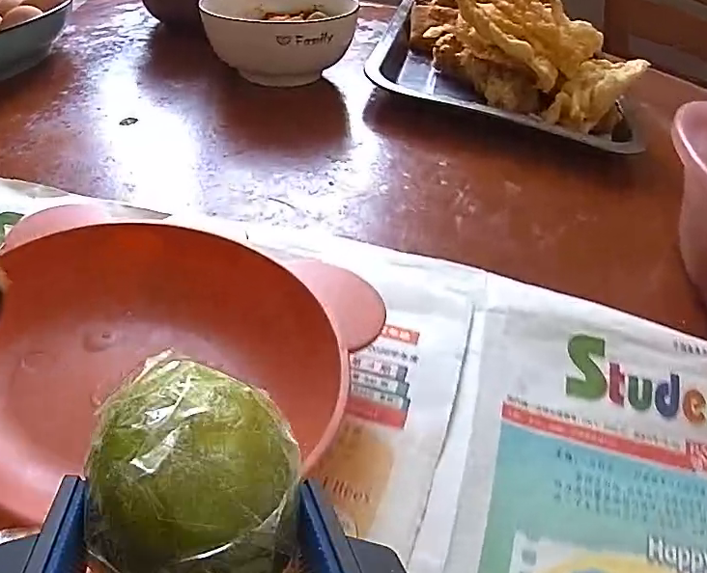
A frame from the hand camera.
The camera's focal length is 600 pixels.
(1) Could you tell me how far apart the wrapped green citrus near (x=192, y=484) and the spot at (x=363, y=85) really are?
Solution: about 38.1 centimetres
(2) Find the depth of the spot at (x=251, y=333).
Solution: about 21.7 centimetres
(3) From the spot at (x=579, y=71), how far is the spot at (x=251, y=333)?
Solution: about 33.4 centimetres
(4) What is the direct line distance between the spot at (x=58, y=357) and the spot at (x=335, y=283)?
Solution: about 10.9 centimetres
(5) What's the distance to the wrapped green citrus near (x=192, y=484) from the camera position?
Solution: about 9.4 centimetres
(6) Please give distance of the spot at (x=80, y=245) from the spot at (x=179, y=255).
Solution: about 4.2 centimetres
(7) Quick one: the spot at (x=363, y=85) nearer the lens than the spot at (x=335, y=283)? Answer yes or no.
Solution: no
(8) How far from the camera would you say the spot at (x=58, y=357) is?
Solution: about 20.4 centimetres
